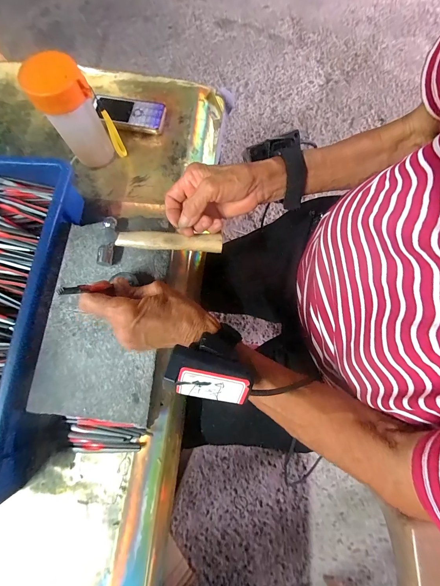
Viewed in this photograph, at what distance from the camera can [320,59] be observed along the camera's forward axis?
1211mm

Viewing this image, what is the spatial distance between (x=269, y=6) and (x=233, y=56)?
1.265 ft

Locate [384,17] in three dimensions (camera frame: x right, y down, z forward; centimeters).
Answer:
(80.3, -134.1, 128.6)

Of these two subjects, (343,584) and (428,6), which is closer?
(343,584)

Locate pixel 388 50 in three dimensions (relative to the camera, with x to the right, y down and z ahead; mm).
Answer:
(768, -1109, 1207)

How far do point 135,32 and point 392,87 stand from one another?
1.239 meters

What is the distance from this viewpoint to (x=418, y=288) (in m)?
0.188

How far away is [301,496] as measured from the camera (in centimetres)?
75.7

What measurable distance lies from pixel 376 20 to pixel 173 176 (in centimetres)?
164.2

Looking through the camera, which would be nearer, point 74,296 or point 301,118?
point 74,296

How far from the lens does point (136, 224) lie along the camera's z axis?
347 mm

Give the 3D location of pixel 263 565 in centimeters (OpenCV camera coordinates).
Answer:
(11.7, 72.7, 70.9)

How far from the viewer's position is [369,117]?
111.3 cm

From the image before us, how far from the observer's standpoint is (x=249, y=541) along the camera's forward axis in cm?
72.5

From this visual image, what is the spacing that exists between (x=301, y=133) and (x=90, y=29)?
1113 millimetres

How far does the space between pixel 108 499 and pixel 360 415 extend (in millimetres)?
293

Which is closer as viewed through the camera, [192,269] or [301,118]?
[192,269]

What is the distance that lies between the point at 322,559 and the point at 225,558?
0.853 ft

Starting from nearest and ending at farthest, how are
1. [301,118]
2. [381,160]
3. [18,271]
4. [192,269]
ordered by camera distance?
[381,160] < [18,271] < [192,269] < [301,118]

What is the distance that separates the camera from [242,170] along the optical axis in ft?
0.899

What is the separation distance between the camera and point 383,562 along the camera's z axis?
696 millimetres

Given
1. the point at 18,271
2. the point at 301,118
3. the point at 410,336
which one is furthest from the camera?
the point at 301,118

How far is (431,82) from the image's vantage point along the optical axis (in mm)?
225
